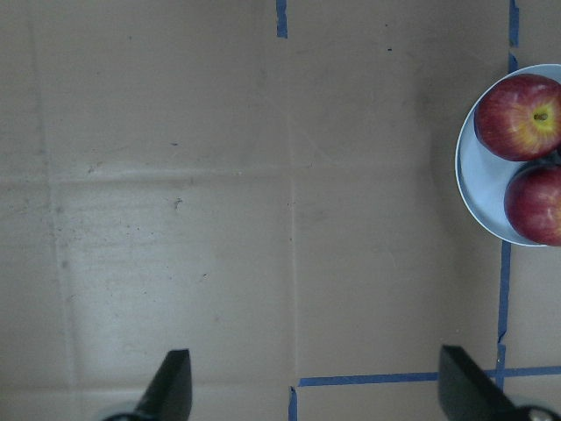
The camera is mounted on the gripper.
Prompt: What's the depth of the spot at pixel (483,53) in this frame? Answer in a sentence.
Response: Relative to the camera, the spot at pixel (483,53) sits at a depth of 415 millimetres.

Prompt: Along the viewing direction, how far away is the spot at pixel (407,241)? Answer in a sentence.
Response: Along the camera's viewing axis, the spot at pixel (407,241) is 441 millimetres out.

Prompt: please estimate depth for the spot at pixel (380,272)
Answer in a sentence.
Response: The spot at pixel (380,272) lies at roughly 446 millimetres from the camera.

Prompt: Compute the norm of the vector from the spot at pixel (380,272) to the spot at pixel (439,194). Answer in a sentence.
Response: Measured in 3D, the distance from the spot at pixel (380,272) to the spot at pixel (439,194) is 104 millimetres.

Prompt: depth from camera for the spot at pixel (34,215)
Answer in a sentence.
Response: The range from the camera to the spot at pixel (34,215) is 429 millimetres.

Prompt: If you stretched a string from the spot at pixel (234,231) straight to the spot at pixel (34,215), how long would it be? Answer in a sentence.
Response: Measured point to point, the spot at pixel (234,231) and the spot at pixel (34,215) are 211 millimetres apart.

Prompt: Checking: how far is the spot at pixel (439,194) from my camera right now? Answer in a sentence.
Response: Seen from the camera, the spot at pixel (439,194) lies at a depth of 435 millimetres.

Prompt: So how far away from us is the spot at pixel (234,231) in this picture? Answer in a sentence.
Response: Judging by eye, the spot at pixel (234,231) is 436 millimetres from the camera.

